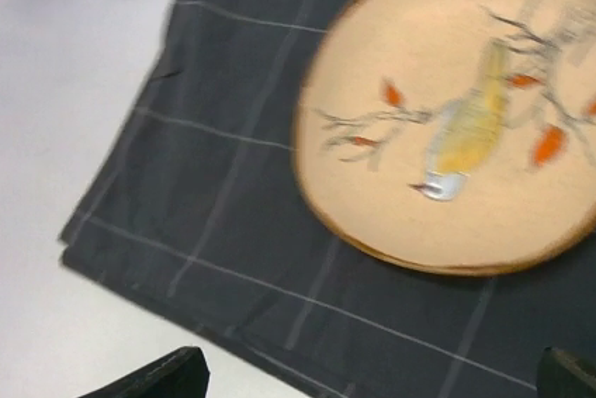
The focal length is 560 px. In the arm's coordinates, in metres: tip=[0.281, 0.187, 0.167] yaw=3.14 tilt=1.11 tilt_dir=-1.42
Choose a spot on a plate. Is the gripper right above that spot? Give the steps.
Plate: at (471, 107)
Going straight down, the gripper lands at: (460, 386)
Offset right in the picture ≈ 0.014 m
Offset up in the picture ≈ 0.161 m
Picture right, in the arm's axes = (cos(yaw), sin(yaw)) = (cos(3.14), sin(3.14)) = (-1.000, 0.002)
Picture up, in the arm's axes = (-sin(yaw), cos(yaw)) = (-0.002, -1.000)
Move = offset right × picture right + offset up × picture up = 0.014 × (-1.000, 0.002) + 0.161 × (-0.002, -1.000) = (-0.014, -0.161) m
Target = tip + move = (0.281, 0.187) + (-0.014, -0.161) = (0.267, 0.026) m
Length of the move = √((-0.014)² + (-0.161)²) = 0.162 m
Lined up (within 0.02 m)? 0.162 ≥ 0.02, so no
